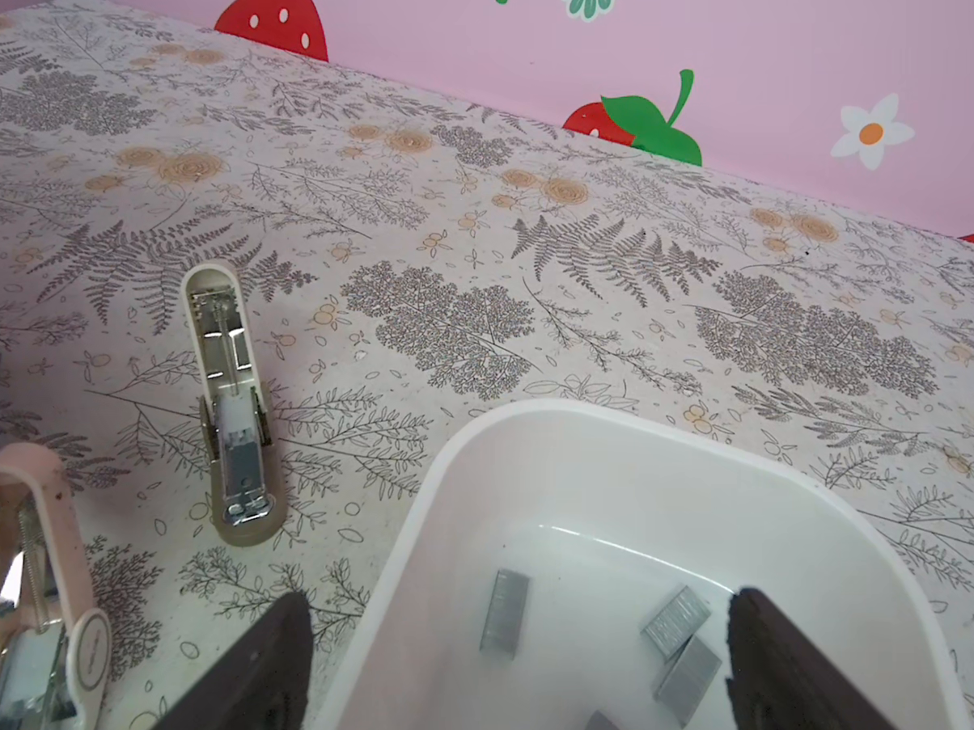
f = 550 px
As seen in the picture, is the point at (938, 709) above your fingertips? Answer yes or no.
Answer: No.
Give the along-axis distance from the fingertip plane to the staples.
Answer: 76 mm.
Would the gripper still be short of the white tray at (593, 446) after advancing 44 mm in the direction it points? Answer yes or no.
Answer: Yes.
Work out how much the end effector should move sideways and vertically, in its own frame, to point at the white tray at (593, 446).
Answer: Right by 30 mm / down by 51 mm.
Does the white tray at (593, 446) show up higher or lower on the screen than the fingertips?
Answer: Higher.
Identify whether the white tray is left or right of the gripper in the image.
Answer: Right.
